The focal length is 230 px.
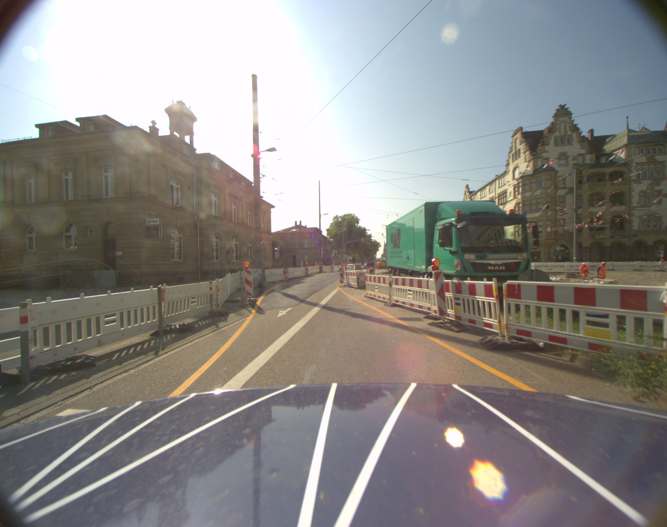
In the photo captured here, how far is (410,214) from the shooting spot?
9716 millimetres

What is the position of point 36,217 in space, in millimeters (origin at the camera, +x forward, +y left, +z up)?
(16743, 21299, 3466)

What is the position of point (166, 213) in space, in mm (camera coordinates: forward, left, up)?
(17511, 12549, 3886)

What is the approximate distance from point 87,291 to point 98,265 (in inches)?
144

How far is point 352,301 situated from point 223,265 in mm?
17778

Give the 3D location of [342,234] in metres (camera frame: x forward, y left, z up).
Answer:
(73.08, -2.49, 9.94)

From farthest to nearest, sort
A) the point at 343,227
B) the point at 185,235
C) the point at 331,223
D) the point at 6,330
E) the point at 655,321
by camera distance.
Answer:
the point at 331,223 > the point at 343,227 > the point at 185,235 > the point at 6,330 > the point at 655,321

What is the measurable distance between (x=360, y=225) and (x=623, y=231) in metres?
56.2

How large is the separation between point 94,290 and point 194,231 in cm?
838

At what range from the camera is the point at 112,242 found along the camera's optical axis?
16.7 m

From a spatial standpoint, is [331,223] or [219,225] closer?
[219,225]

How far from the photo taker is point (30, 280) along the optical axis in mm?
15006

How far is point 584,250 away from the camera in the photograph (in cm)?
3488

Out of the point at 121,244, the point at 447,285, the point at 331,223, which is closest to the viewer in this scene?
the point at 447,285

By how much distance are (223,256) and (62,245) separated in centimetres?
1074

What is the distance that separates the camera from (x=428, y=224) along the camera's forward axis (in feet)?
27.0

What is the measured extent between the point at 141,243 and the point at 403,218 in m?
16.7

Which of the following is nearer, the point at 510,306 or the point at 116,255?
the point at 510,306

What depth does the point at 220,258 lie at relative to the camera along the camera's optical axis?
23208 mm

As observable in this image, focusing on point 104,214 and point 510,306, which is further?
point 104,214

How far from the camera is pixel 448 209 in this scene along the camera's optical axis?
7.48 metres

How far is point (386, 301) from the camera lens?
27.8 ft

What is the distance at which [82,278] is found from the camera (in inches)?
562
